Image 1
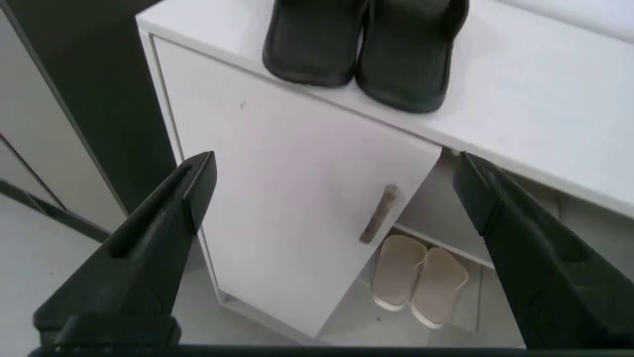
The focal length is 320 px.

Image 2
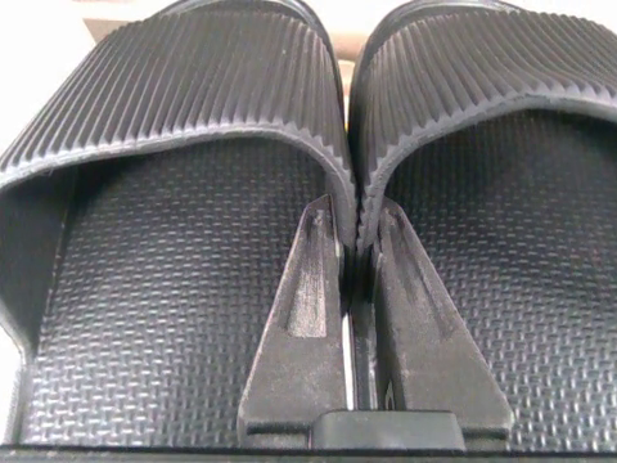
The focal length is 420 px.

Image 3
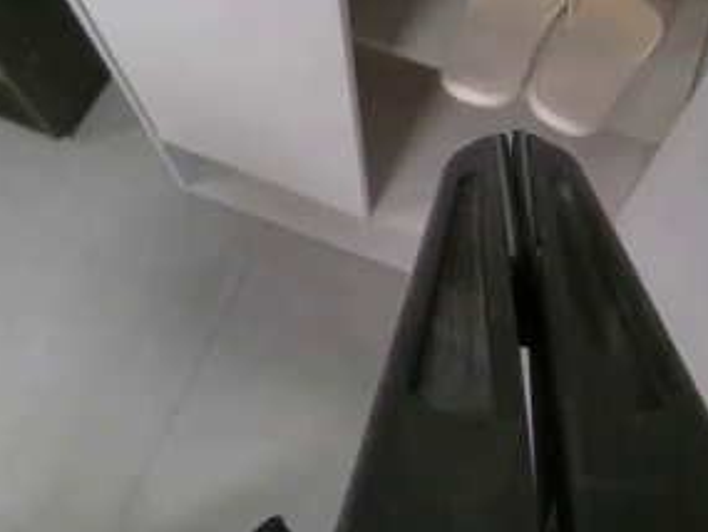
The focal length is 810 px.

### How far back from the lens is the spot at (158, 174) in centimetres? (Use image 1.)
It's about 73.2 centimeters away.

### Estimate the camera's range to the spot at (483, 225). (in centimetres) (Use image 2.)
The spot at (483, 225) sits about 16.0 centimeters away.

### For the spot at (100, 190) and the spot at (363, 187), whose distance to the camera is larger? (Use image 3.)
The spot at (100, 190) is the more distant one.

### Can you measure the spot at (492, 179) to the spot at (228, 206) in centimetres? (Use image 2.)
Roughly 10.8 centimeters in a straight line.

